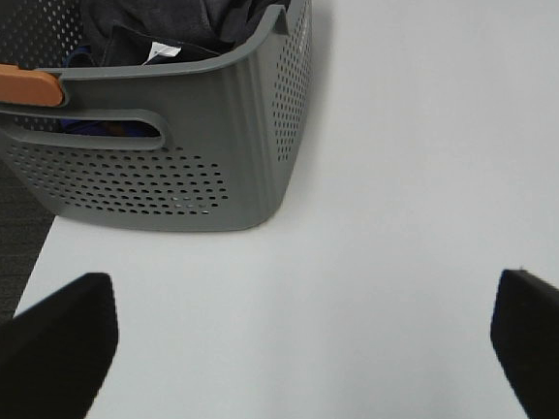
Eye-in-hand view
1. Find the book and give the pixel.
Not visible
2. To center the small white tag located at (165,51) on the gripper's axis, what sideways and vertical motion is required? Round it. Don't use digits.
Twelve centimetres left, then three centimetres up
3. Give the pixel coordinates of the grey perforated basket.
(191,151)
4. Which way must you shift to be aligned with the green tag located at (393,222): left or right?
No green tag in this image
